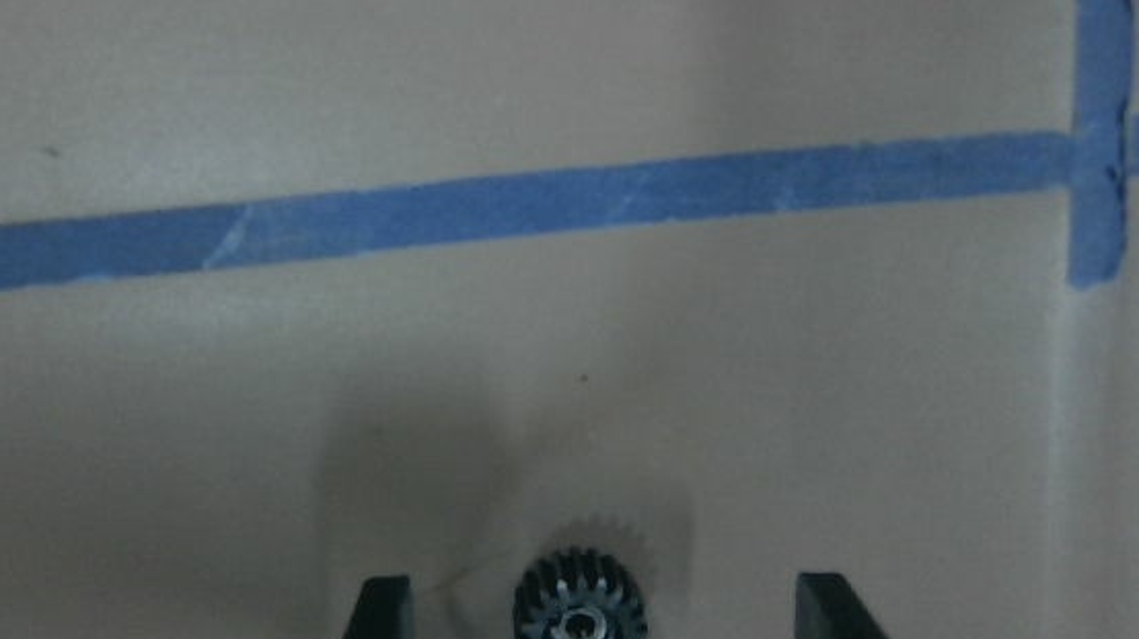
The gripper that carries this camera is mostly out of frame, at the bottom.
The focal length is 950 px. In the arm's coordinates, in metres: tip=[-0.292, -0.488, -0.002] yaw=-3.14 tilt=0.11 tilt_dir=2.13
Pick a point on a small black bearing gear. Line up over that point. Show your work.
Small black bearing gear: at (584, 621)
Where the gripper would land: (599, 612)
Offset right in the picture ~ -0.003 m
Offset up in the picture ~ -0.003 m
Picture right, in the arm's axes = (cos(yaw), sin(yaw)) = (cos(-3.14), sin(-3.14)) = (-1.000, -0.002)
Picture up, in the arm's axes = (-sin(yaw), cos(yaw)) = (0.002, -1.000)
Move = offset right * picture right + offset up * picture up = -0.003 * (-1.000, -0.002) + (-0.003) * (0.002, -1.000) = (0.003, 0.003) m
Target = tip + move = (-0.292, -0.488) + (0.003, 0.003) = (-0.289, -0.485) m
Length of the move = sqrt(0.003**2 + 0.003**2) = 0.004 m
Lined up already (within 0.02 m)? 0.004 < 0.02, so yes
